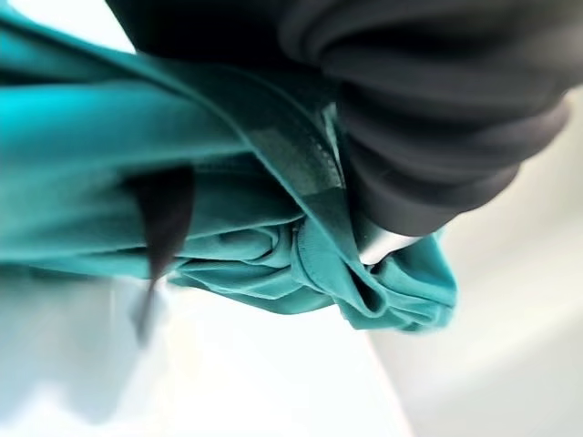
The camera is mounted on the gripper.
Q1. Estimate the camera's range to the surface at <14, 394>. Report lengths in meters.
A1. Roughly 0.123 m.

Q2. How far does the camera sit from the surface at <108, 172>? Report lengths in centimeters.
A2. Roughly 8.3 cm.

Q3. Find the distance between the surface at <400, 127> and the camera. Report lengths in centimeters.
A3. Roughly 6.7 cm.

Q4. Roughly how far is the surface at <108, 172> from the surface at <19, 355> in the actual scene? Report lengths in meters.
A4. Roughly 0.101 m.

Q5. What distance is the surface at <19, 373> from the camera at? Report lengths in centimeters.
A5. Roughly 12.1 cm.

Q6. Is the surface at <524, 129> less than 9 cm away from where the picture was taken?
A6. Yes.

